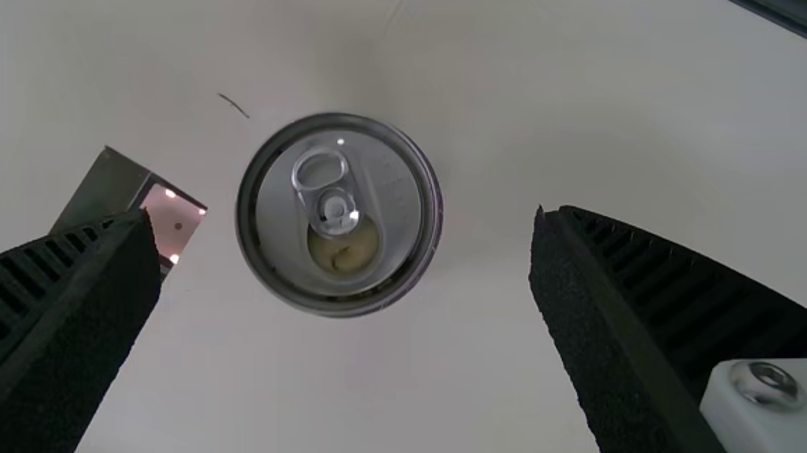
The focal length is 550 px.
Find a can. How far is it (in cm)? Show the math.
Pixel: (337, 209)
Endpoints: (241, 182), (435, 247)
Apparent span = sqrt((435 - 241)^2 + (247 - 182)^2) = 205 px
True span ≈ 10.9 cm
Depth = focal length * true span / apparent span = 550 * 10.9 / 205 = 29.2 cm
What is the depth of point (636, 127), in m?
0.295
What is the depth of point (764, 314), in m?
0.077
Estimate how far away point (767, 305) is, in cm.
7.8
